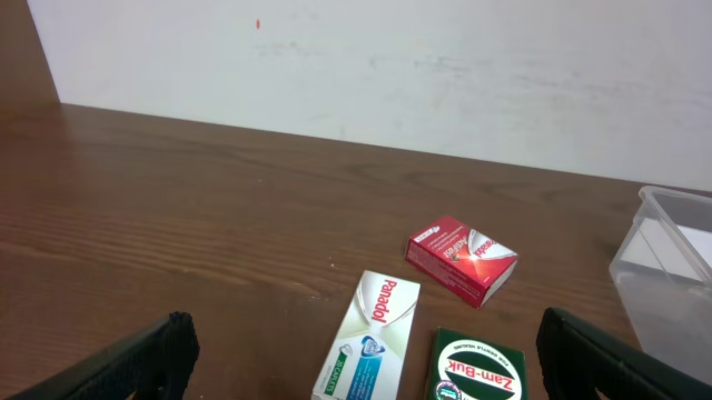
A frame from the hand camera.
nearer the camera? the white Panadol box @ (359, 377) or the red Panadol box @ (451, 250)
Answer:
It looks like the white Panadol box is nearer.
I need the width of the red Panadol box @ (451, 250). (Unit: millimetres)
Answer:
That'd be about 88 mm.
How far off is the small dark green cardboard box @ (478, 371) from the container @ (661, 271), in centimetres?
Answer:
About 18.9 cm apart.
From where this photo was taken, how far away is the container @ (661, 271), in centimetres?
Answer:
It's 30.0 cm away.
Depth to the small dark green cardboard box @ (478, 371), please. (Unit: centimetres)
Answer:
It's 24.6 cm away.
